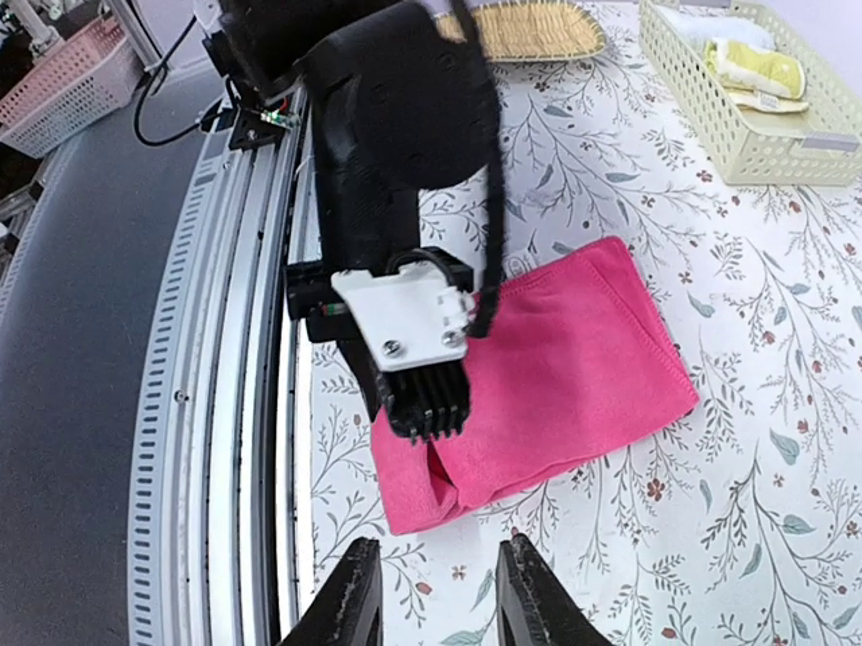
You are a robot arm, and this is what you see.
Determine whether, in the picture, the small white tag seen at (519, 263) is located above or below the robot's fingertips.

Above.

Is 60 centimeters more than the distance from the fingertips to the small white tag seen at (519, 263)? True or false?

True.

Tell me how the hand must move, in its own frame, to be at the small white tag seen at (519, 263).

Right: 6.9 centimeters, down: 2.7 centimeters, forward: 28.7 centimeters.

